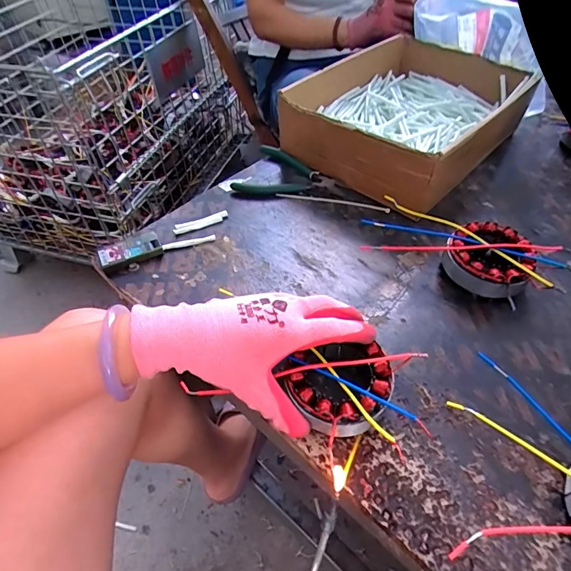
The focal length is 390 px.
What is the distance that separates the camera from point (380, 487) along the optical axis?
0.29 metres

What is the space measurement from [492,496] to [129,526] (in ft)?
2.40

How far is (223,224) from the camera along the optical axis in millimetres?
481

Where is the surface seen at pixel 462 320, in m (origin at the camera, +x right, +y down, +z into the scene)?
(0.177, 0.035, 0.392)

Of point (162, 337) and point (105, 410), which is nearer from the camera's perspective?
point (162, 337)

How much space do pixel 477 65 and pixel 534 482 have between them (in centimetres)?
61.4

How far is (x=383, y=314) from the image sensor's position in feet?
1.29

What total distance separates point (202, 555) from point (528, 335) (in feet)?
2.29

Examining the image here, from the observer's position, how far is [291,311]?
11.72 inches

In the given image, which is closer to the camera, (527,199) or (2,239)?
(527,199)

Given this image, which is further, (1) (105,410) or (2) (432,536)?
(1) (105,410)

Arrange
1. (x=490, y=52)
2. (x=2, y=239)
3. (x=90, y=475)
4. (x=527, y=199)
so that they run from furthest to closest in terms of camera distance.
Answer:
(x=2, y=239) > (x=490, y=52) > (x=527, y=199) > (x=90, y=475)

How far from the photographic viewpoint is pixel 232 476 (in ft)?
2.03

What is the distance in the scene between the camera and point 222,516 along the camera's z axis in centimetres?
77.6

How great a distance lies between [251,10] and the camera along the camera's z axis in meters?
0.81

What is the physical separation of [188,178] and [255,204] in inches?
30.25

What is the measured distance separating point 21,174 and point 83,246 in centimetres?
23.1

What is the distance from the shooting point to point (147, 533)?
29.75 inches

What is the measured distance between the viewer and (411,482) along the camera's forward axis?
0.29m

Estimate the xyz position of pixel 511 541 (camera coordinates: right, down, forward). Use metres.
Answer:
(0.155, 0.175, 0.268)

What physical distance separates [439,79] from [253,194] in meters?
0.40

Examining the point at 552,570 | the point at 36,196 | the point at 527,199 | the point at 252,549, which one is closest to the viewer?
the point at 552,570

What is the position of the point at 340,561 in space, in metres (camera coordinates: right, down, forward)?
(0.084, 0.420, 0.596)
